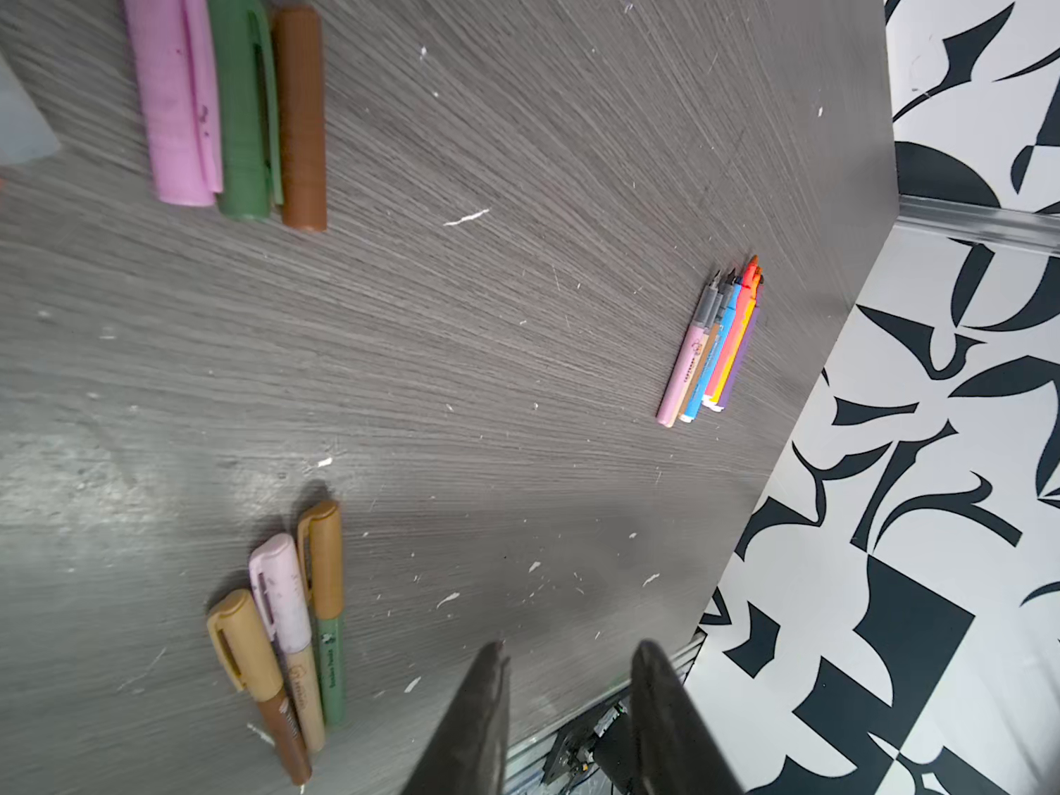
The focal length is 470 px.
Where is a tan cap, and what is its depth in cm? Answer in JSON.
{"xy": [242, 646], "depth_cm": 19.6}
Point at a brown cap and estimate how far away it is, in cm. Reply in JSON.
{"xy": [298, 41], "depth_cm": 13.6}
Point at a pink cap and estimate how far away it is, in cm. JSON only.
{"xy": [172, 129], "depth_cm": 12.5}
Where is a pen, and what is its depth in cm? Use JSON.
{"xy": [275, 572], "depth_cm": 19.5}
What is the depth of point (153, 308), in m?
0.144
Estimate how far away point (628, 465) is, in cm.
39.9
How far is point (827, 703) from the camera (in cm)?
70.4
